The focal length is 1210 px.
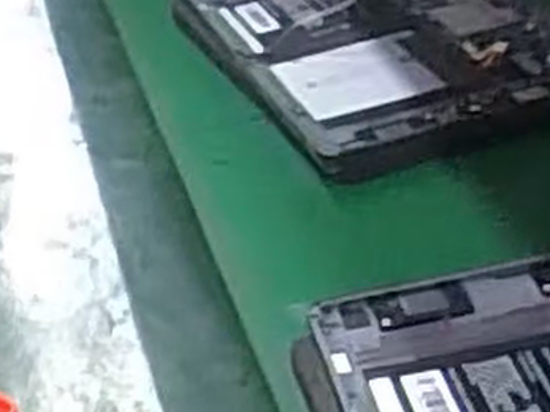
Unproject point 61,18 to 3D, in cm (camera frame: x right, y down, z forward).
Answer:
(-13.6, -11.9, 76.9)

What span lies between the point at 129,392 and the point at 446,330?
12.3 cm

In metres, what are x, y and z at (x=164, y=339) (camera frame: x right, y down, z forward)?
(-0.044, 0.054, 0.484)

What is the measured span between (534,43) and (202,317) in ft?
0.897

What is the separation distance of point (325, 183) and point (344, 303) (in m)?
0.114

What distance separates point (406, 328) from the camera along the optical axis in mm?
470

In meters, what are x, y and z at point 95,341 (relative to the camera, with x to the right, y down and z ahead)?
(-0.072, 0.055, 0.486)

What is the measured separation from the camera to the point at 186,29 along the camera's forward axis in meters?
0.754

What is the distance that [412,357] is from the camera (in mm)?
456

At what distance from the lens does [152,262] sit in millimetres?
529

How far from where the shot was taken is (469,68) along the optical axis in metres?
0.646

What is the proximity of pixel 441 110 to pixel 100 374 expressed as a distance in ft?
0.778

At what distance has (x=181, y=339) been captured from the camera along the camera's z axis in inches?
19.01

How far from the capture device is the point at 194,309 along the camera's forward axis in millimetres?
500

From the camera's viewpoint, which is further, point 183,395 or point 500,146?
point 500,146

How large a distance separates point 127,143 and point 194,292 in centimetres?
14.3

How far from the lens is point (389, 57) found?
0.667m

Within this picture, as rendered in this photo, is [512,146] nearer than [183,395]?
No

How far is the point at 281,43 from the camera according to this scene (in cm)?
70.3

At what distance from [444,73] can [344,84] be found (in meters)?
0.051
